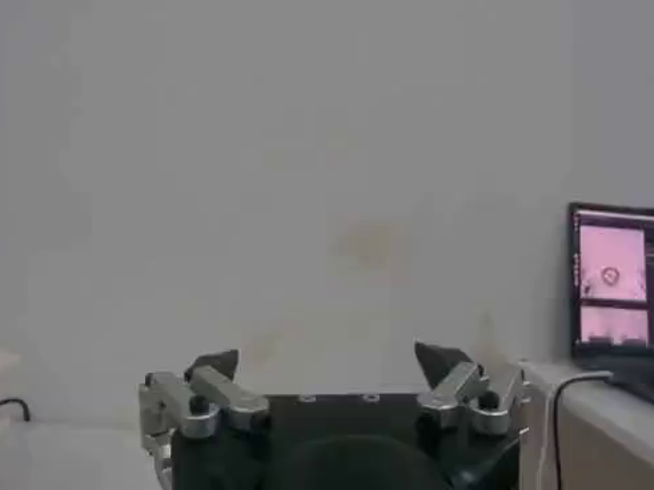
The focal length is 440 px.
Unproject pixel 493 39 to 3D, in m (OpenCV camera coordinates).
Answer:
(0.263, -0.325, 0.698)

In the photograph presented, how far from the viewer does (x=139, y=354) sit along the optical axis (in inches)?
26.26

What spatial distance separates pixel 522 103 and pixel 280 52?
1.287ft

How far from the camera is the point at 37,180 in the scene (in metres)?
0.654

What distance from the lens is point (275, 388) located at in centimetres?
68.2

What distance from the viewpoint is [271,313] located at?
67.9cm

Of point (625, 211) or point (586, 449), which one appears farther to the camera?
point (625, 211)

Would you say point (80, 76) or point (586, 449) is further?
point (80, 76)

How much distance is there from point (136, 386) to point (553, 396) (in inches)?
23.45

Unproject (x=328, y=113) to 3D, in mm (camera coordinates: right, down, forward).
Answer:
(1, -204, 680)

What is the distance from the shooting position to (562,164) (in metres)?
0.713

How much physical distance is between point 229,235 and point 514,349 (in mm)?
491

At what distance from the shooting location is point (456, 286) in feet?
2.295

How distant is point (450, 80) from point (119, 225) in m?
0.568

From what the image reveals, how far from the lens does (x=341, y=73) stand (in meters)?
0.680

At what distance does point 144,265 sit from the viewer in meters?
0.665

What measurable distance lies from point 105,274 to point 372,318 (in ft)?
1.392

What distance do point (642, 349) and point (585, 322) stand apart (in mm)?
97

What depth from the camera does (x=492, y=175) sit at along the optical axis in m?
0.702

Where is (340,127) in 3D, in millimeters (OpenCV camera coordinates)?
(20, -183, 681)

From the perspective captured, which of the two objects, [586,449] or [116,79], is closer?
[586,449]
